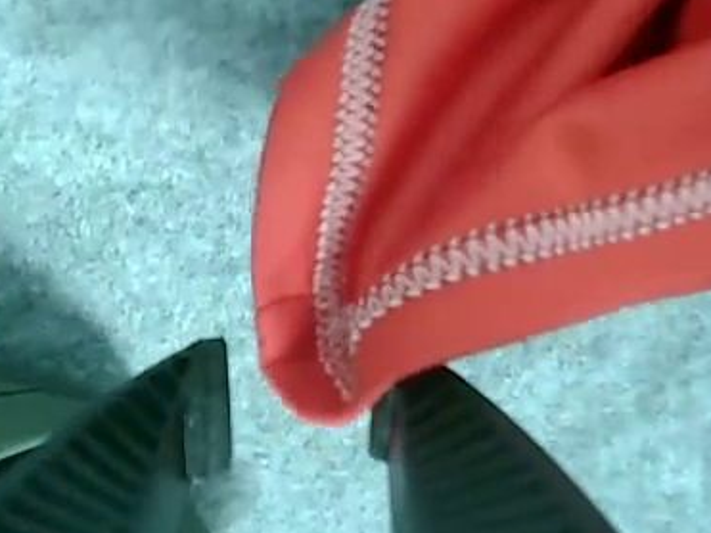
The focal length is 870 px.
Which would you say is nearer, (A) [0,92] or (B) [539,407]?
(A) [0,92]

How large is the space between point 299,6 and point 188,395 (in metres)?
0.061

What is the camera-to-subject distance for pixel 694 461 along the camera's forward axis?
212 millimetres

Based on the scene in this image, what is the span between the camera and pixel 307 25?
0.444 feet

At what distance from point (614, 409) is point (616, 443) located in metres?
0.010

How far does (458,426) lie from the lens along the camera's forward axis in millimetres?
111

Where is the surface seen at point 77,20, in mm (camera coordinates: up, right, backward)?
(37, -42, -127)

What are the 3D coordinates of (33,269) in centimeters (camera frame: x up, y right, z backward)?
(-0.1, -5.8, -15.3)

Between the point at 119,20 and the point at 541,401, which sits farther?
the point at 541,401

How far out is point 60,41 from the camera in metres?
0.128

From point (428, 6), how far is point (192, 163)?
5.0cm

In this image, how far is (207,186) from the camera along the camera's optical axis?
0.149 m

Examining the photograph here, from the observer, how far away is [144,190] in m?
0.147

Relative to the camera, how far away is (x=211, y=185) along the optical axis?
0.149m

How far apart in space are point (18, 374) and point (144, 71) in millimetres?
69

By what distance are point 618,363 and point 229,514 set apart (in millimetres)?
92

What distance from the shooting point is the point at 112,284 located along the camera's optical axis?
0.518 ft

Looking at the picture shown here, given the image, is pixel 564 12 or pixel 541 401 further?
pixel 541 401

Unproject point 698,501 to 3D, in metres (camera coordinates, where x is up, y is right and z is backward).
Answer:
(-0.055, 0.080, -0.220)

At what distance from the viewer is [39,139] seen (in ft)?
0.452
